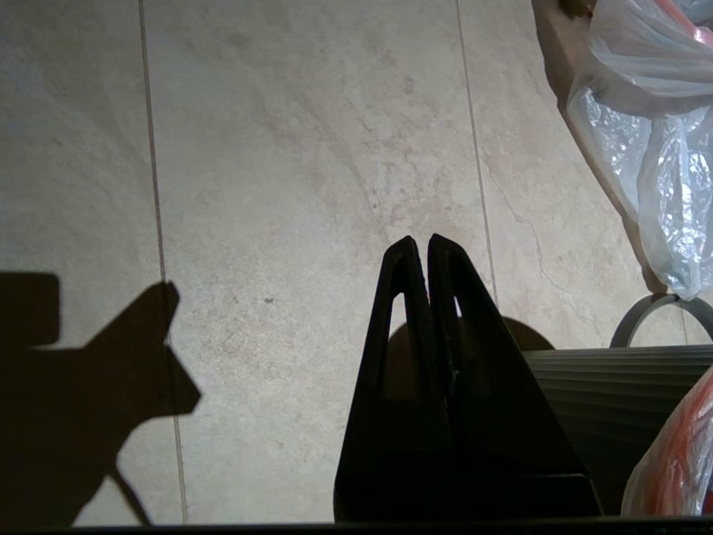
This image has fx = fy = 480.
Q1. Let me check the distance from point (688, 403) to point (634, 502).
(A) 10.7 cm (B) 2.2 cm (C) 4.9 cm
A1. C

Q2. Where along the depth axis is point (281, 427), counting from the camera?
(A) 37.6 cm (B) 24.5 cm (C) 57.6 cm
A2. A

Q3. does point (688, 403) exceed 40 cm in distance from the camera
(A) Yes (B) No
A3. B

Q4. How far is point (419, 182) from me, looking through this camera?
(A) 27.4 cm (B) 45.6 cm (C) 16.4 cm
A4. B

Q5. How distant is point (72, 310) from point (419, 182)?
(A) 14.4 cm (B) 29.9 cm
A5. B

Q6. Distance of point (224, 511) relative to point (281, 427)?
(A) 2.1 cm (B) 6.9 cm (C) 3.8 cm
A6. B

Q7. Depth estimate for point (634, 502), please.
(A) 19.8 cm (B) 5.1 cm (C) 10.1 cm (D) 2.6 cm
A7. A

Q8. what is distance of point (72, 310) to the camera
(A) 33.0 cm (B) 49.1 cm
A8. A

